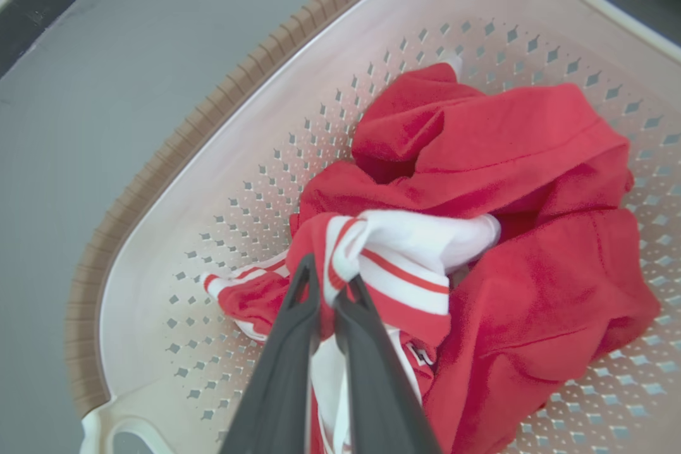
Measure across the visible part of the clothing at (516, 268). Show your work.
Real span ≈ 20.2 cm
Endpoints: (390, 86), (585, 368)
Span in pixels = √((585 - 390)² + (368 - 86)²) = 343 px
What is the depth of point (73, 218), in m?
0.345
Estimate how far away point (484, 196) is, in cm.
15.0
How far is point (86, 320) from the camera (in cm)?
13.1
